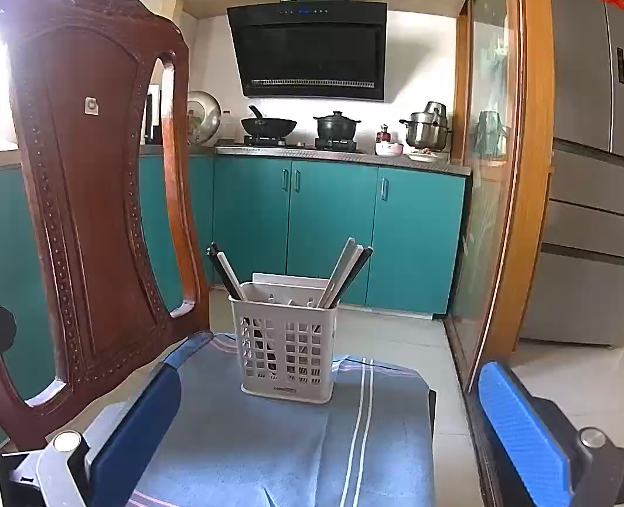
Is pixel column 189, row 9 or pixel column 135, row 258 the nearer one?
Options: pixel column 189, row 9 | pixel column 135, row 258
pixel column 135, row 258
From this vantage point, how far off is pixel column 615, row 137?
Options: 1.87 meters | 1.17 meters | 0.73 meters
1.17 meters
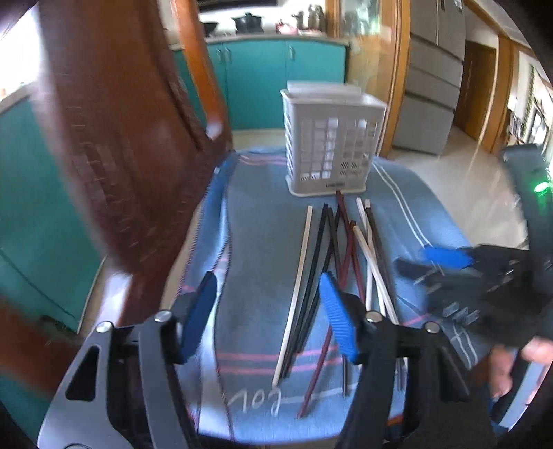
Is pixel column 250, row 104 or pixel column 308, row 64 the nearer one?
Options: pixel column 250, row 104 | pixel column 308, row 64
pixel column 308, row 64
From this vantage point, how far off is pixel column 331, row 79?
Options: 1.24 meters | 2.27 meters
1.24 meters
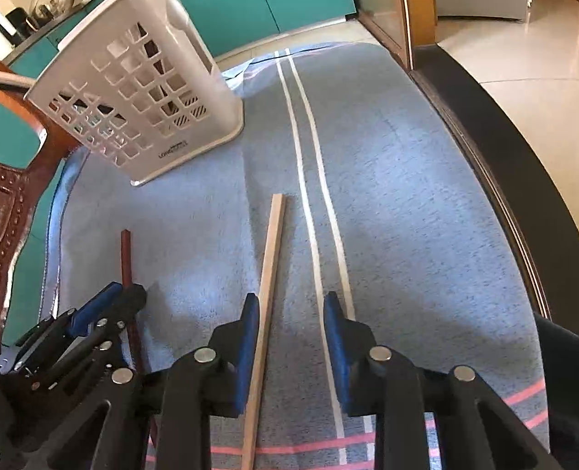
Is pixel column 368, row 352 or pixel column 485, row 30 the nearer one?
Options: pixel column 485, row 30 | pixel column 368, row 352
pixel column 368, row 352
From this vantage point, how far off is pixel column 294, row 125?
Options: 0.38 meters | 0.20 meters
0.20 meters
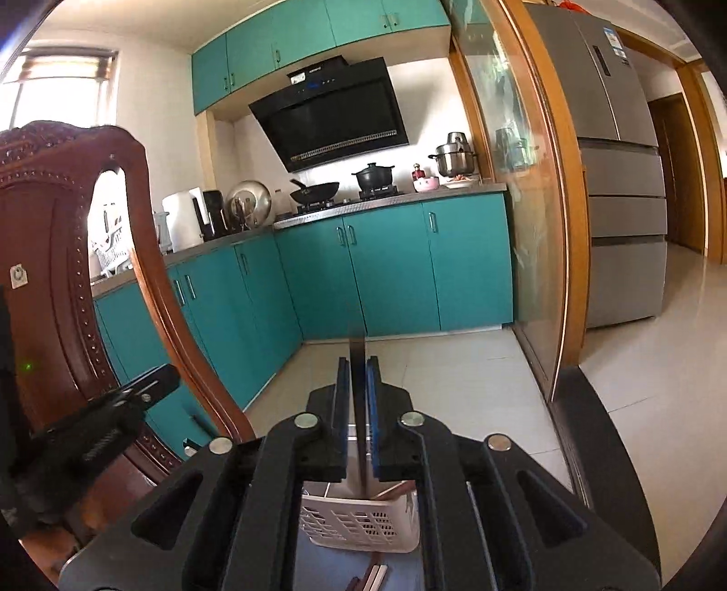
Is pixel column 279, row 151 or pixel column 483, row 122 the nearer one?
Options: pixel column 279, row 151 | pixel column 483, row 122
pixel column 483, row 122
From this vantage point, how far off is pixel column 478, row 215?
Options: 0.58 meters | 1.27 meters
1.27 meters
